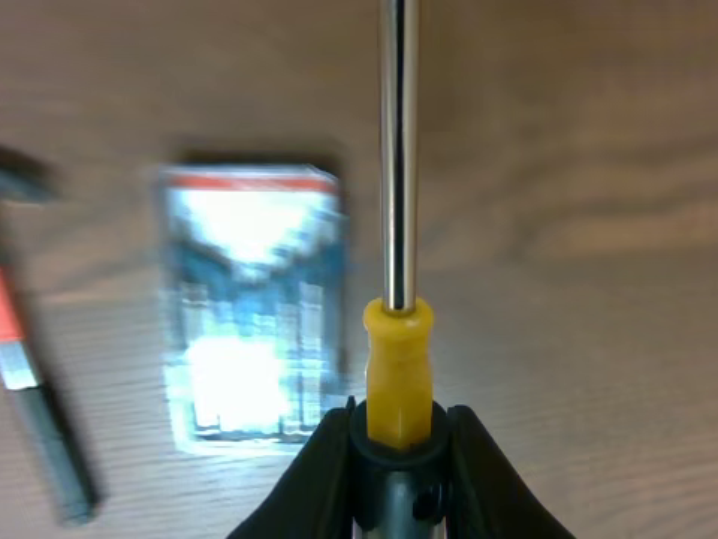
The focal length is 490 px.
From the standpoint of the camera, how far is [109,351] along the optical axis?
23.6 centimetres

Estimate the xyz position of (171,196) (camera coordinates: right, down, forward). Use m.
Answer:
(-0.078, -0.030, 0.209)

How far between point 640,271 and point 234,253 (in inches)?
7.02

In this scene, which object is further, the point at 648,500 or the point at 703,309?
the point at 648,500

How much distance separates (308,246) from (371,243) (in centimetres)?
2.7

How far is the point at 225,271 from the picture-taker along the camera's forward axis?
21.4cm

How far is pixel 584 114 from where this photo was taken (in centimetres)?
18.8

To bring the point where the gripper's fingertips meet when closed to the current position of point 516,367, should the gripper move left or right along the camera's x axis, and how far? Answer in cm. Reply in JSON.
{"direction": "right", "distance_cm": 6.8}

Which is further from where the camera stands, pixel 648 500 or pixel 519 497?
pixel 648 500

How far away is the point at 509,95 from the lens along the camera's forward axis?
18.8cm

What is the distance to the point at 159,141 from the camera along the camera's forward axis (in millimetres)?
205

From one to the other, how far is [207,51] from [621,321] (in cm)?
21.1

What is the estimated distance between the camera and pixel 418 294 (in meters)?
0.217

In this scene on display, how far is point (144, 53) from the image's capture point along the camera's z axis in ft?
0.639

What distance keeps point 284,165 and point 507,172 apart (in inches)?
3.64

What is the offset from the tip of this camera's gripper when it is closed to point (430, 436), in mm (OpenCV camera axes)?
(5, -7, -15)

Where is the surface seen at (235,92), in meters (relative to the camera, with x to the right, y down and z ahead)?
(-0.049, -0.071, 0.197)

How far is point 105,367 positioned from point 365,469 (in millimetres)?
203

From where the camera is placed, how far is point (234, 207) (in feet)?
0.678

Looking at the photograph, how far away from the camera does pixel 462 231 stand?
8.13 inches

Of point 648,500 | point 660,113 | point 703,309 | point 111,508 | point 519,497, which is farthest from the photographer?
point 111,508

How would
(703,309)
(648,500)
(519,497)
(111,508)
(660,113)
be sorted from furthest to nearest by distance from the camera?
1. (111,508)
2. (648,500)
3. (703,309)
4. (660,113)
5. (519,497)

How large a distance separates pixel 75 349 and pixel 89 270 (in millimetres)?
42

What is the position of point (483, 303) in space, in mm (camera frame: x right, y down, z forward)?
(57, 15, 216)

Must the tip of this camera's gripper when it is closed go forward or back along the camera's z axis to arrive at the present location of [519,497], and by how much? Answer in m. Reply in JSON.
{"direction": "back", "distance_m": 0.034}

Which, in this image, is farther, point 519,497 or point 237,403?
point 237,403

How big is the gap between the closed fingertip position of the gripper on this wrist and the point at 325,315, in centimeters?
12.5
